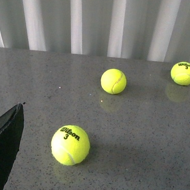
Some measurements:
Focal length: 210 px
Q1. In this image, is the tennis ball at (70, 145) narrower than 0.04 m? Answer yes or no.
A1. no

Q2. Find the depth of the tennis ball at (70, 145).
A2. 0.339 m

